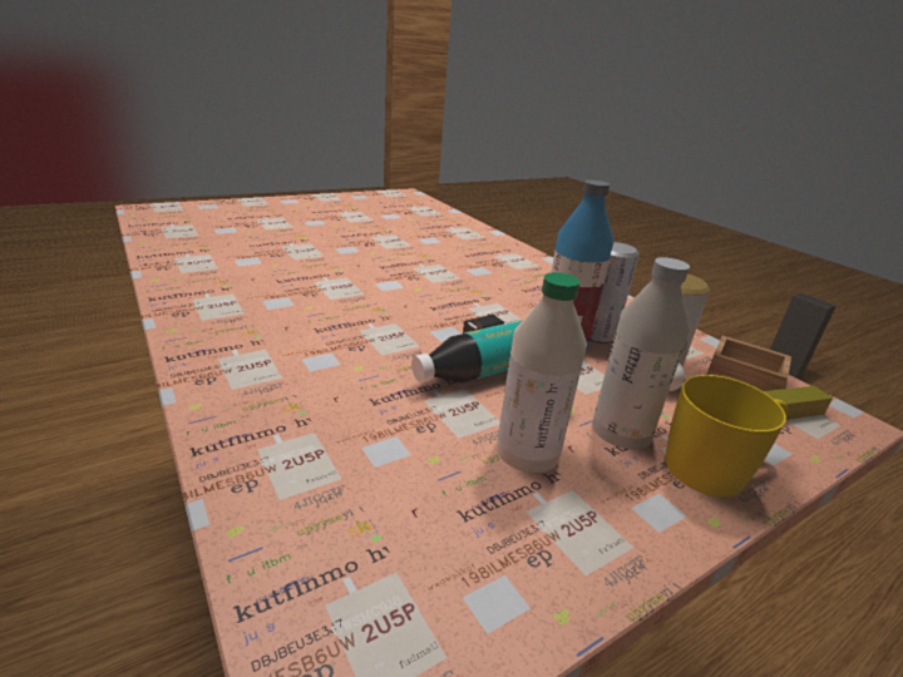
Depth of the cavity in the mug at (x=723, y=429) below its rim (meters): 0.079
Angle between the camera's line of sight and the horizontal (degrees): 29
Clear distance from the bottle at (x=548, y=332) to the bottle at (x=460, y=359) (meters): 0.080
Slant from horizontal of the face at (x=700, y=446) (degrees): 87
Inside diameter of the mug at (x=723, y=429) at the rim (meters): 0.085
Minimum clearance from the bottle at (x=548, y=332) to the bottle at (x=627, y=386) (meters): 0.052
